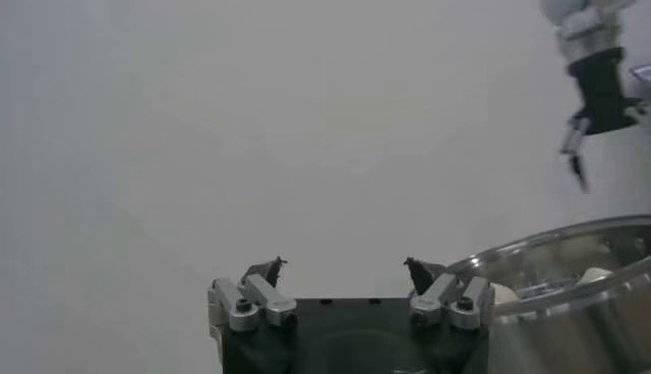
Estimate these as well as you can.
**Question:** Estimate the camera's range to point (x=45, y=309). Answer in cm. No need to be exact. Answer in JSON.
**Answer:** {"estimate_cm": 60}

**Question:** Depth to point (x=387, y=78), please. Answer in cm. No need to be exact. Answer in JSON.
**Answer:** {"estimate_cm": 74}

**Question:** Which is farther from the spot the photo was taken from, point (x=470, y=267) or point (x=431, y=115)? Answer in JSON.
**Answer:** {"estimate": "point (x=431, y=115)"}

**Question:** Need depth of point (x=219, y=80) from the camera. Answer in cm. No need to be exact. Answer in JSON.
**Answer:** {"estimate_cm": 69}

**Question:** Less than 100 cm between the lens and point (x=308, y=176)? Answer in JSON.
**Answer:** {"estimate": true}

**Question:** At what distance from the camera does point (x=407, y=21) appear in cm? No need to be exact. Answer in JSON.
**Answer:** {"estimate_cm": 77}

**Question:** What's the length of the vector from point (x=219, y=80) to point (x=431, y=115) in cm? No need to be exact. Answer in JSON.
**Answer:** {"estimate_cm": 46}

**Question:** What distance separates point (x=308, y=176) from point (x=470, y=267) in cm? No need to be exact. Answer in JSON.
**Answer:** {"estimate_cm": 34}

